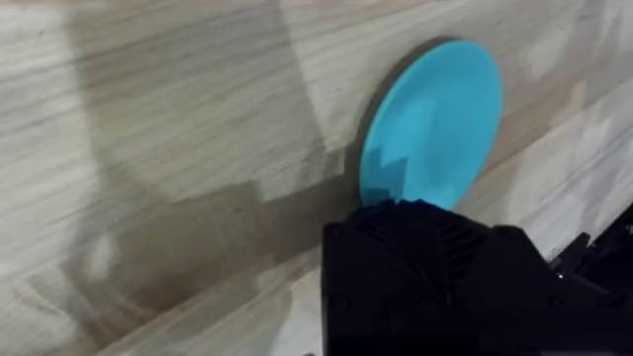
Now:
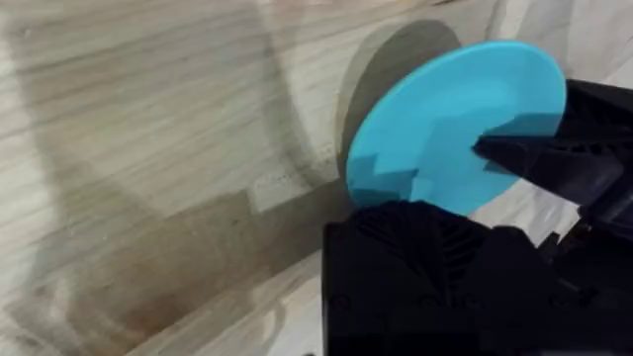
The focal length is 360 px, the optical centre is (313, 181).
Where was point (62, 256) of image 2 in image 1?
[78, 235]
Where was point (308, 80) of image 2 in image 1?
[308, 76]
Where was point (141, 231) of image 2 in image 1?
[149, 216]
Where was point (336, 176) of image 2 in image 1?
[339, 170]
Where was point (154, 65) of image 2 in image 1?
[159, 62]
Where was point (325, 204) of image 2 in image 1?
[329, 196]
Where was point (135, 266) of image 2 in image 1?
[144, 248]
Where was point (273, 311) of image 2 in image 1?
[278, 298]
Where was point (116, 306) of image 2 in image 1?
[127, 283]
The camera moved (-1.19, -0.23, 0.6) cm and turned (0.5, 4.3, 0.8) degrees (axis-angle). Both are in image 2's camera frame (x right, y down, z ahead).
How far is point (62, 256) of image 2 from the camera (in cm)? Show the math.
Match in image 1: (78, 235)
Lens distortion: small
Corrected for the turn = (78, 235) rotated by (-0.5, -4.3, -0.8) degrees = (38, 245)
Parallax in x = 38 - 62 = -24 px
Pixels from centre = 38 - 313 = -275 px
Depth = (focal length · move right - pixels from centre · move ahead) / parallax = (360 · (-1.19) - (-275) · 0.6) / (-24) = (-428.4 - (-165)) / (-24) = -263.4 / (-24) = 11.0 cm
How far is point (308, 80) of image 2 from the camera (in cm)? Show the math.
Match in image 1: (308, 76)
Lens distortion: small
Corrected for the turn = (308, 76) rotated by (-0.5, -4.3, -0.8) degrees = (279, 79)
Parallax in x = 279 - 308 = -29 px
Pixels from centre = 279 - 313 = -34 px
Depth = (focal length · move right - pixels from centre · move ahead) / parallax = (360 · (-1.19) - (-34) · 0.6) / (-29) = (-428.4 - (-20.4)) / (-29) = -408 / (-29) = 14.1 cm
